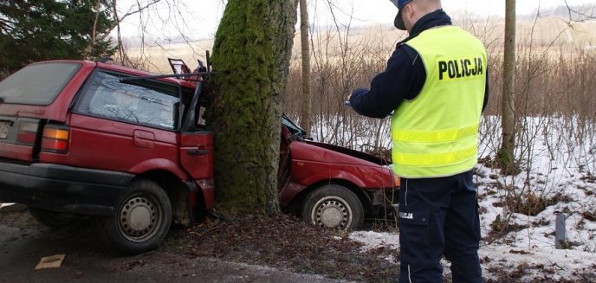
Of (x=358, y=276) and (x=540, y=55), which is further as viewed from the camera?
(x=540, y=55)

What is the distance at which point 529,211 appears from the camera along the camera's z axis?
793cm

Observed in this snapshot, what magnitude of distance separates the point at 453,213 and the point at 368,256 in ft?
5.35

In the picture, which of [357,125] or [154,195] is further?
[357,125]

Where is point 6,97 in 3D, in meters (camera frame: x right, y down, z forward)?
(-2.50, -0.38, 4.36)

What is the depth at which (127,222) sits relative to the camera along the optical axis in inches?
170

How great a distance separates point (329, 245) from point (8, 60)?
1129 centimetres

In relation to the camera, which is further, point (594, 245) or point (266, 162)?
point (594, 245)

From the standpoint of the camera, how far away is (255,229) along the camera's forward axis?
4848 millimetres

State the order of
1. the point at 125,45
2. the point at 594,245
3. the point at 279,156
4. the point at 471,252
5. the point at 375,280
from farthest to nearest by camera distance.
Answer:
the point at 125,45 > the point at 594,245 > the point at 279,156 > the point at 375,280 > the point at 471,252

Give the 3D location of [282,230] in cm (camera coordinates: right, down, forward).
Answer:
(-15, 86, 488)

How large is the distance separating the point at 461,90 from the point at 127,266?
294 centimetres

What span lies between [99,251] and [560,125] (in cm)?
1000

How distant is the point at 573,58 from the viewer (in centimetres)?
1155

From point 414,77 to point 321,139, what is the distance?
28.9ft

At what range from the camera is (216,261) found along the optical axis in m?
4.18

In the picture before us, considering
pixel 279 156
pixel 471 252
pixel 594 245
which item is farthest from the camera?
pixel 594 245

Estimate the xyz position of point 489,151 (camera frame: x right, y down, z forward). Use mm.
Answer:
(3987, 198, 10547)

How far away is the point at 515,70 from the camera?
1010cm

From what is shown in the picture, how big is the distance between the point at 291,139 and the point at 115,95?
2389 mm

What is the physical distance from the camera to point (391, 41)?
34.8 ft

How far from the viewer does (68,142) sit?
12.7ft

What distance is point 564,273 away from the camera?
12.5 feet
